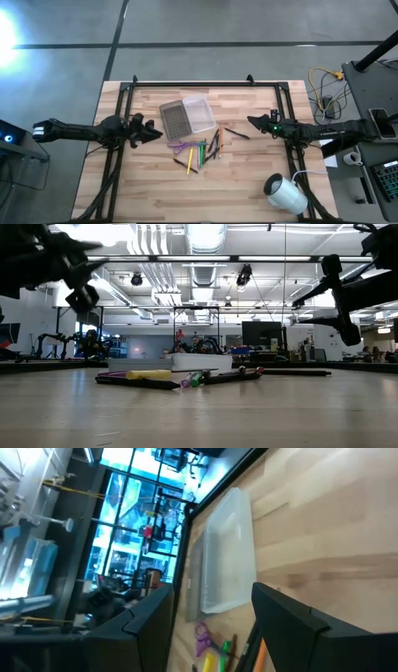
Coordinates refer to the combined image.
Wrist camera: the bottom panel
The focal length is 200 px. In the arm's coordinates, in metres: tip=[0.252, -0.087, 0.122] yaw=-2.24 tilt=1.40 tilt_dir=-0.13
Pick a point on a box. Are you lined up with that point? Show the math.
Box: pixel (230, 554)
Going straight down, the gripper lands at: (393, 622)
Offset right in the image ≈ -0.191 m
Offset up in the image ≈ 0.203 m
Image right, in the arm's axes = (cos(yaw), sin(yaw)) = (cos(-2.24), sin(-2.24)) = (-0.620, -0.784)
Image up, in the arm's axes = (-sin(yaw), cos(yaw)) = (0.784, -0.620)
Move = offset right × image right + offset up × image up = -0.191 × (-0.620, -0.784) + 0.203 × (0.784, -0.620) = (0.278, 0.024) m
Goal = tip + move = (0.252, -0.087) + (0.278, 0.024) = (0.530, -0.063) m
Length of the move = √(0.278² + 0.024²) = 0.279 m
Lined up (within 0.02 m)? 0.279 ≥ 0.02, so no
